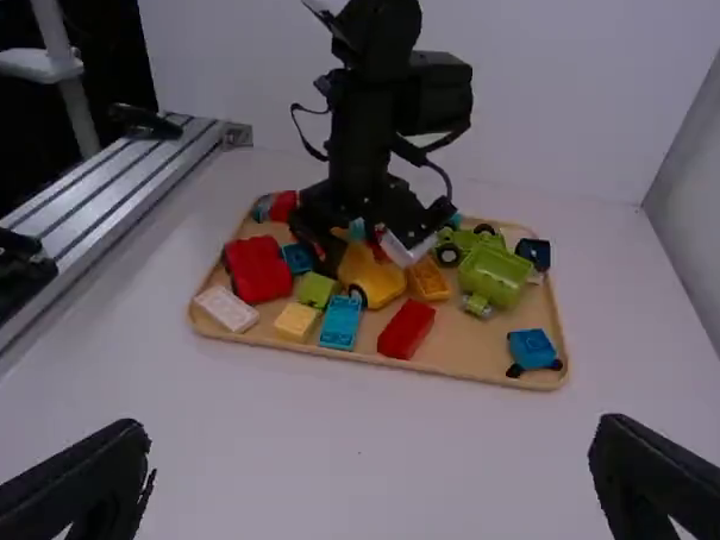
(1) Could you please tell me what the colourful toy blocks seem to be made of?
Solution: Plastic
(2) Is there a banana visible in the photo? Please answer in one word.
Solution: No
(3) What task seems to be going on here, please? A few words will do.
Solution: A robot arm handling toy blocks
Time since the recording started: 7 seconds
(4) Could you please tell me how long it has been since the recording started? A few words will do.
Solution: 7 seconds
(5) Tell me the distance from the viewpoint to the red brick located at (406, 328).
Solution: 0.445 metres
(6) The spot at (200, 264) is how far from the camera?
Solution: 0.538 metres
